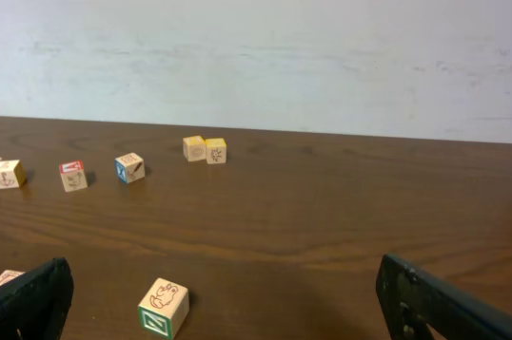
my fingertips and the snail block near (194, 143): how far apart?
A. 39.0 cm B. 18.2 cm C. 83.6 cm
A
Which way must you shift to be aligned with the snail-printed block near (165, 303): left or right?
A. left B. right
A
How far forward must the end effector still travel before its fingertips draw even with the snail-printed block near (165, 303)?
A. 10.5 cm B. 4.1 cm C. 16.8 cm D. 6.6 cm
A
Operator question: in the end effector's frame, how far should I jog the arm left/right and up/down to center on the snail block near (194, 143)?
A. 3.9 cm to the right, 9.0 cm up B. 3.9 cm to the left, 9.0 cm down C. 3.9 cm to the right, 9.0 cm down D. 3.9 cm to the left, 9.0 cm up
B
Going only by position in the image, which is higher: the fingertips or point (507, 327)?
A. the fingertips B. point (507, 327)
A
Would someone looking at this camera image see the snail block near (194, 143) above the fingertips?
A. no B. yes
B
